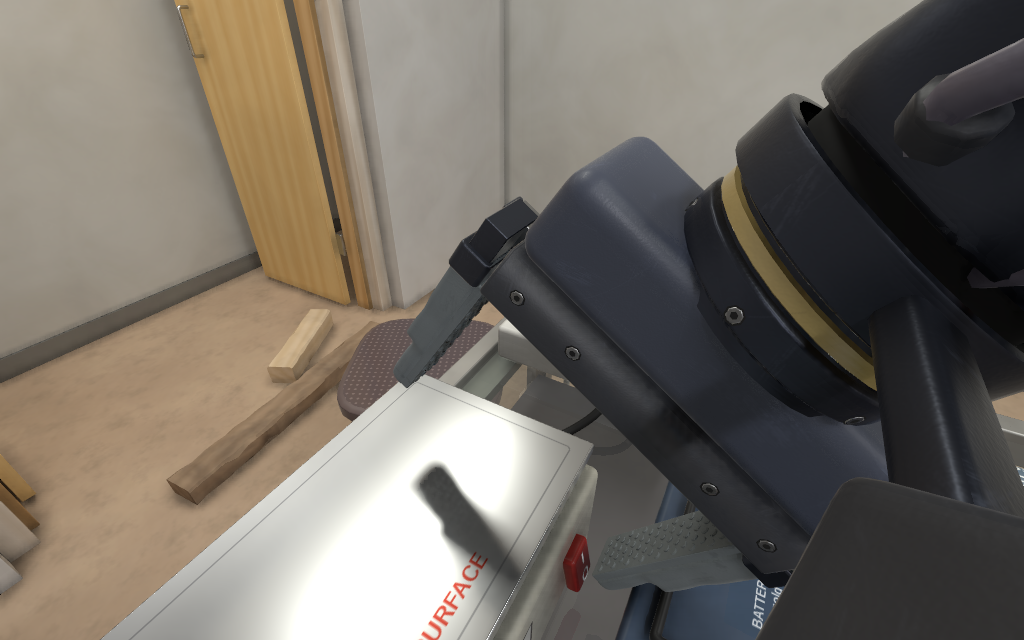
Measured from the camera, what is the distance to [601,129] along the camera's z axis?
6.841ft

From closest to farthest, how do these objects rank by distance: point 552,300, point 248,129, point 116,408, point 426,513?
point 552,300, point 426,513, point 116,408, point 248,129

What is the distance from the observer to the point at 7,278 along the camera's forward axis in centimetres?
156.6

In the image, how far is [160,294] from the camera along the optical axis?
1.99m

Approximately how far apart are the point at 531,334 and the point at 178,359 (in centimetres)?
204.6

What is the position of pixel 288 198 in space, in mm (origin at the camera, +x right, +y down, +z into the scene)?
(-905, -492, 1865)

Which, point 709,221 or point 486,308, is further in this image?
point 486,308

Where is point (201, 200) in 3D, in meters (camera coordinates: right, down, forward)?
(-1.371, -0.528, 2.035)

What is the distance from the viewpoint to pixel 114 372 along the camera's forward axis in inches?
65.72

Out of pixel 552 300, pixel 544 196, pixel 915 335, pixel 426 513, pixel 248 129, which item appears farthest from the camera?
pixel 544 196

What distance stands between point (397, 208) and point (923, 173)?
6.108 ft

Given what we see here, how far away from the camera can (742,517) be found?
0.12m

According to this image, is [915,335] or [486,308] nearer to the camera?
[915,335]

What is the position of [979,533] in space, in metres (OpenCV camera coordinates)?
(0.034, 0.016, 0.034)

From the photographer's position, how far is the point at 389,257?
190.8 cm

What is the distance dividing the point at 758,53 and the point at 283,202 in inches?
75.29

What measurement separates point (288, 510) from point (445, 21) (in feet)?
6.50

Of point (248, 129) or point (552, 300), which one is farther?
point (248, 129)

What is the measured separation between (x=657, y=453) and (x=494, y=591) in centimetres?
8.4

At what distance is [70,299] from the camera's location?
1731 mm

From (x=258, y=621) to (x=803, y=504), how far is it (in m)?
0.17

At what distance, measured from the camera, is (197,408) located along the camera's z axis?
4.991 feet

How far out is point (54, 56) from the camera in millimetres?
1516
